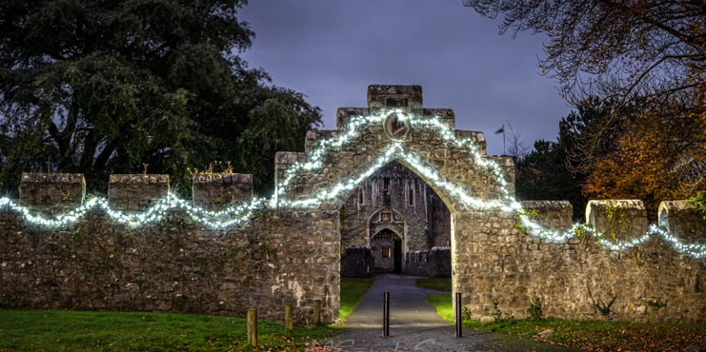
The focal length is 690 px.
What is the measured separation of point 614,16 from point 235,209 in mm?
8284

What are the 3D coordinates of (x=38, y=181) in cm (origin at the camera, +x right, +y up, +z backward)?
(-632, -10, -1441)

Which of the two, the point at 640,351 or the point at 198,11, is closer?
the point at 640,351

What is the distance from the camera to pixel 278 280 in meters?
14.4

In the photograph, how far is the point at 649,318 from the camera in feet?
47.8

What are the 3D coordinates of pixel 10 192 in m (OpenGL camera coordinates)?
(-11.02, -0.52, -23.10)

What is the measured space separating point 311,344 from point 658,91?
7.47 m

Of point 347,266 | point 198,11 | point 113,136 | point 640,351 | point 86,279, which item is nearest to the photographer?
point 640,351

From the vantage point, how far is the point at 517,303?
14663 millimetres

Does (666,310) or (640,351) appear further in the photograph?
(666,310)

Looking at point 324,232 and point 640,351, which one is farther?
point 324,232

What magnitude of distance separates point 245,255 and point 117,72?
9482mm

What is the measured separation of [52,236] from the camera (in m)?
14.4

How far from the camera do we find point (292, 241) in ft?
47.7

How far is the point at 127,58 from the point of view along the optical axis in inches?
945

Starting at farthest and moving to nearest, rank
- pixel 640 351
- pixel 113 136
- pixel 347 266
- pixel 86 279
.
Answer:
pixel 347 266 → pixel 113 136 → pixel 86 279 → pixel 640 351

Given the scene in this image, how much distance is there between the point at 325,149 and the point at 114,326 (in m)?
5.49

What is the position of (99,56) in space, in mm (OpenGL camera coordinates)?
(-7868, 3732, -22008)

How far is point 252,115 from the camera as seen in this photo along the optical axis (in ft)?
75.6

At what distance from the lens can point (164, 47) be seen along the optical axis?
24943 mm

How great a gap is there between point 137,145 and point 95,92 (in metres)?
1.93

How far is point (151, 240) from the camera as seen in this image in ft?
47.4

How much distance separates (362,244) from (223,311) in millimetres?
32979
